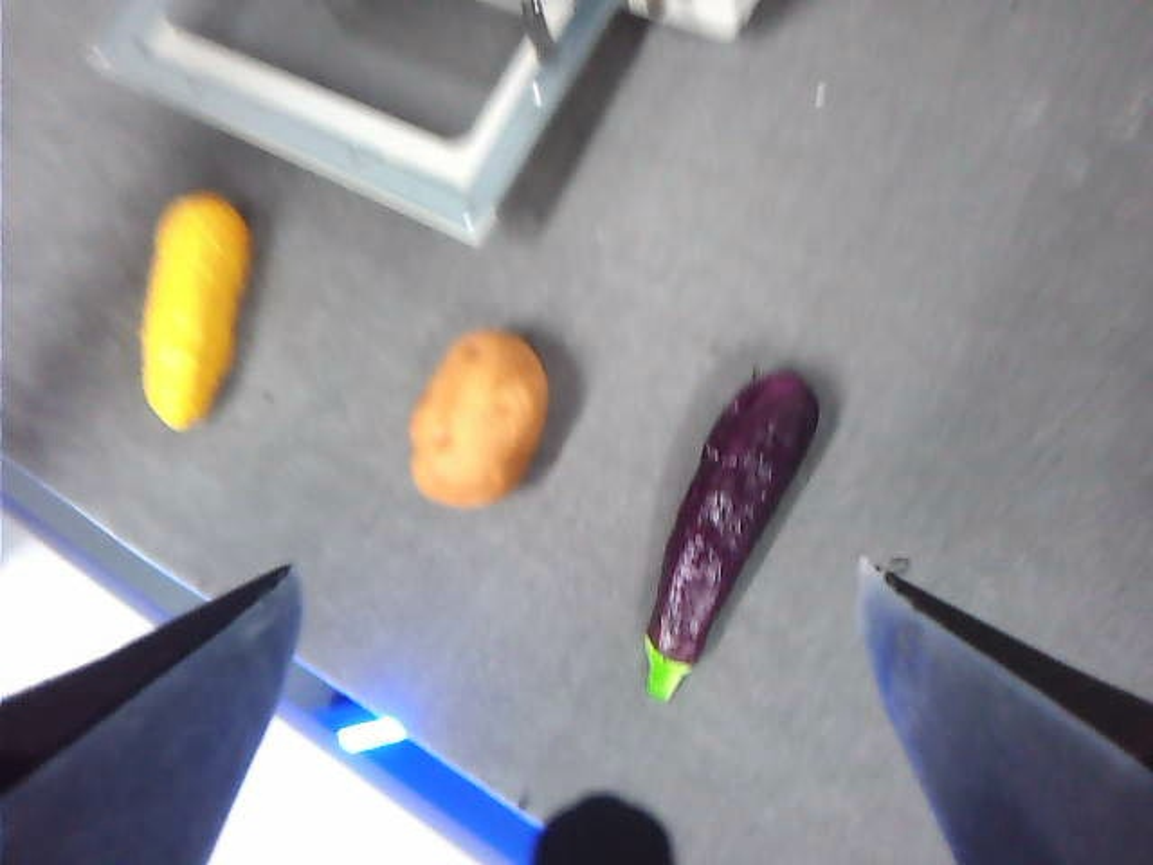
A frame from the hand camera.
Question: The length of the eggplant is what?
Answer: That's around 14.4 cm.

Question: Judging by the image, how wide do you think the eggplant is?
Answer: Just about 4.0 cm.

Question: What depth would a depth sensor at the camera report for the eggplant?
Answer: 37.4 cm, roughly.

